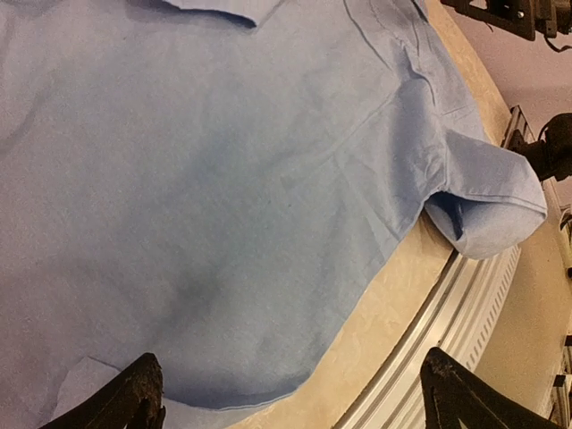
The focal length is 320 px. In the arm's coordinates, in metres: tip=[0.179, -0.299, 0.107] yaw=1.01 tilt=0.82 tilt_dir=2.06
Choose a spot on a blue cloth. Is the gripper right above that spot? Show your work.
Blue cloth: pixel (215, 174)
Going straight down, the gripper lands at: (215, 334)
Error right in the image: about -0.002 m
Error up in the image: about 0.099 m
Image right, in the arm's axes = (cos(yaw), sin(yaw)) = (cos(1.01), sin(1.01)) = (0.532, 0.847)
Image up, in the arm's axes = (-sin(yaw), cos(yaw)) = (-0.847, 0.532)
Move = error right * image right + error up * image up = -0.002 * (0.532, 0.847) + 0.099 * (-0.847, 0.532) = (-0.085, 0.051) m
Goal = tip + move = (0.179, -0.299) + (-0.085, 0.051) = (0.094, -0.248) m
Length of the move = sqrt((-0.085)^2 + 0.051^2) = 0.099 m
Lined up (within 0.02 m)? 0.099 >= 0.02, so no
